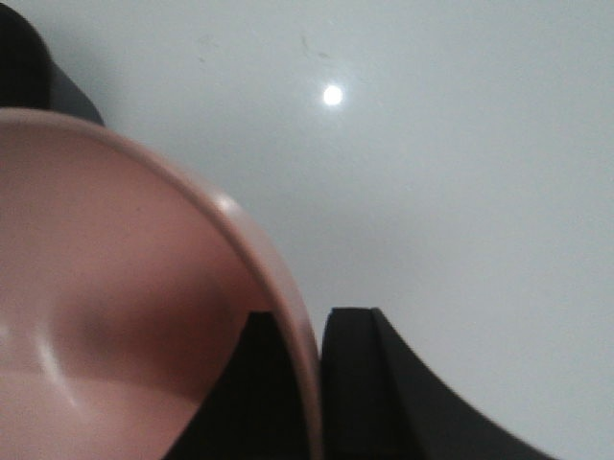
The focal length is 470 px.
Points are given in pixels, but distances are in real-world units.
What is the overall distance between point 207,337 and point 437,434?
0.10 m

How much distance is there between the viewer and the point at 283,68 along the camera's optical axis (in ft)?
1.15

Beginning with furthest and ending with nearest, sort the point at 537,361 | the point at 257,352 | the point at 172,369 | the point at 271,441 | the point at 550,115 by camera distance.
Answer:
1. the point at 550,115
2. the point at 537,361
3. the point at 172,369
4. the point at 257,352
5. the point at 271,441

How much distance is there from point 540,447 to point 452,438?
254 millimetres

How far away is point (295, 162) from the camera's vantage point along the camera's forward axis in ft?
1.08

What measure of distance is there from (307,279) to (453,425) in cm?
23.4

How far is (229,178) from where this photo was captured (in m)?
0.33

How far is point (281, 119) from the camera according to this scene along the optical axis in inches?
13.39

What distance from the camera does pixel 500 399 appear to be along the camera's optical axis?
278 millimetres

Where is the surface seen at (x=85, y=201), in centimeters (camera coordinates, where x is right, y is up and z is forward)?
(-6.3, 0.5, 13.8)

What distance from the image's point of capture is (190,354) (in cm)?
15.0

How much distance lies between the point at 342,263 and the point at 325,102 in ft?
0.39

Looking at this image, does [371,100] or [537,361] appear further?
[371,100]

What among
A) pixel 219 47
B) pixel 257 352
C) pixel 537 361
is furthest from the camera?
pixel 219 47

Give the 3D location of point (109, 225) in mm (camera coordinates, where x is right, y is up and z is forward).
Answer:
(-58, -2, 142)

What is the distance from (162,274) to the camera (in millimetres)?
147

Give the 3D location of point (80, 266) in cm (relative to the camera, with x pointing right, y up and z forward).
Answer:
(-7.0, -1.5, 14.9)

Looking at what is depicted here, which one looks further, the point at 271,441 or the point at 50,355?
the point at 50,355

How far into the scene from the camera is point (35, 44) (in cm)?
26.4

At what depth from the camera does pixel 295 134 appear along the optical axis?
0.34 m

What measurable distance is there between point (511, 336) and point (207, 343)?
0.693ft

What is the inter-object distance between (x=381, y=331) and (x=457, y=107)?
0.27 metres

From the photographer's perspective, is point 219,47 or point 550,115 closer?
point 550,115
